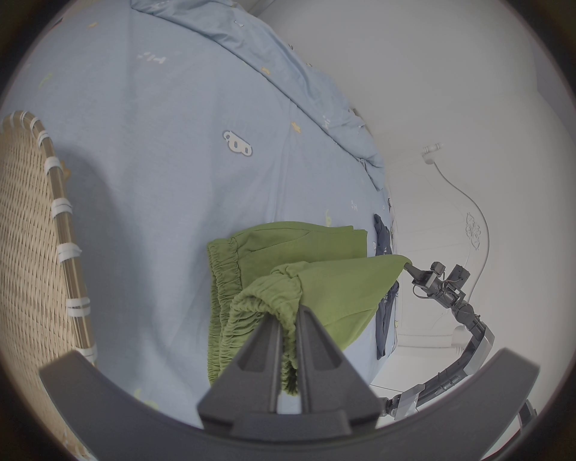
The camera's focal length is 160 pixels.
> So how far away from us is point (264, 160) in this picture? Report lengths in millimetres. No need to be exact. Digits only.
244
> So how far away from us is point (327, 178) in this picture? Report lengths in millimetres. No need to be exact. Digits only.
394
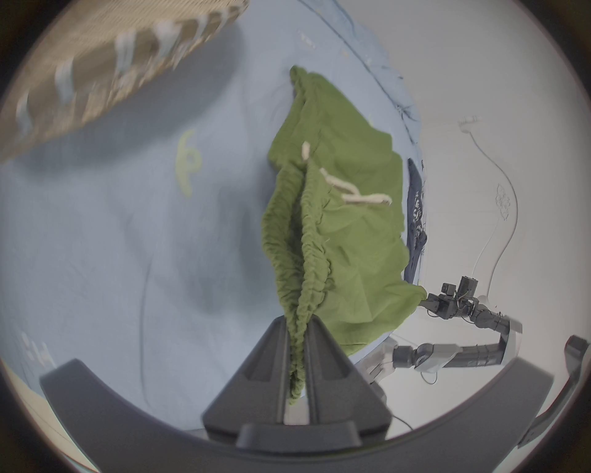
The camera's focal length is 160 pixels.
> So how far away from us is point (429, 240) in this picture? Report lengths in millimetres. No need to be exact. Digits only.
827
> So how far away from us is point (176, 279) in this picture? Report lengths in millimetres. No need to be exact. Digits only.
106
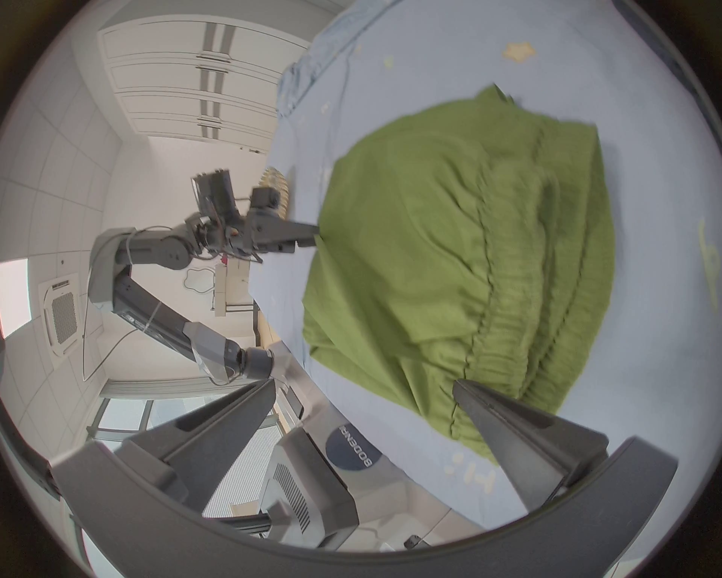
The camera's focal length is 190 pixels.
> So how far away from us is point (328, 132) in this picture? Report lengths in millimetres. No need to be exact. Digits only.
338
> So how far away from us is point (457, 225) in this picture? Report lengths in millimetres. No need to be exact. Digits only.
128
